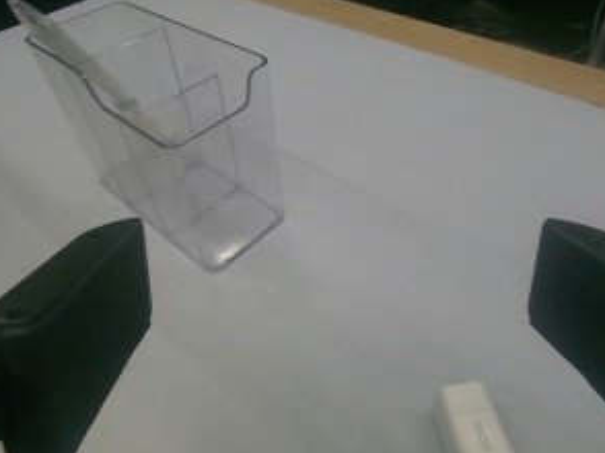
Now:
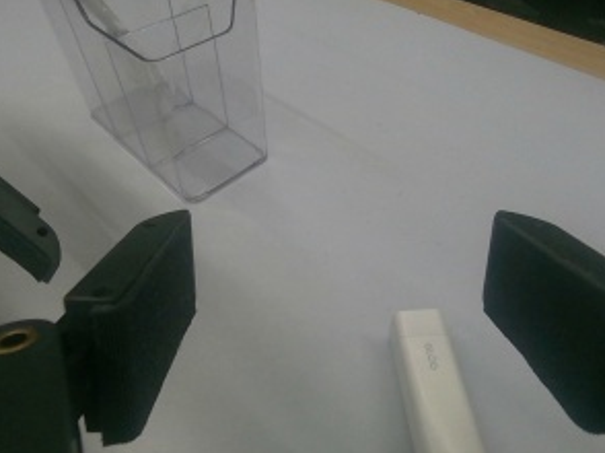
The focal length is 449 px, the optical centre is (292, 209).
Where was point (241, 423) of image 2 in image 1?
out of view
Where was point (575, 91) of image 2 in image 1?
[580, 123]
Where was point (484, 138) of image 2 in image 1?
[498, 180]
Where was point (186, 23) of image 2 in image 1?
[196, 95]
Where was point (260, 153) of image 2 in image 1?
[276, 213]
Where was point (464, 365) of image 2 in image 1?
[511, 435]
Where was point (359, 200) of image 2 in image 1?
[381, 258]
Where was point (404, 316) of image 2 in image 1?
[448, 391]
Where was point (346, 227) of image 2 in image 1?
[373, 288]
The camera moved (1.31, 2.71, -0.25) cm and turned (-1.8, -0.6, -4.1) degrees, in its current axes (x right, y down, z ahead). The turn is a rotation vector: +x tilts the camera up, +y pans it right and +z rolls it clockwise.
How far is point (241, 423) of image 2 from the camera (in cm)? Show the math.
In image 1: out of view, so can't triangulate
Depth ≈ 16.9 cm
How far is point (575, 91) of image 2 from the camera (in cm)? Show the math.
In image 1: (580, 123)
Lens distortion: small
With the camera's turn undone = (580, 123) rotated by (1.8, 0.6, 4.1) degrees = (594, 129)
Parallax in y = 129 − 91 = 38 px
Pixels from centre = 129 − 209 = -80 px
Depth = (focal length × move down − pixels from centre × move ahead) / parallax = (449 × 2.71 − (-80) × (-0.25)) / 38 = (1216.79 − 20) / 38 = 1196.79 / 38 = 31.5 cm
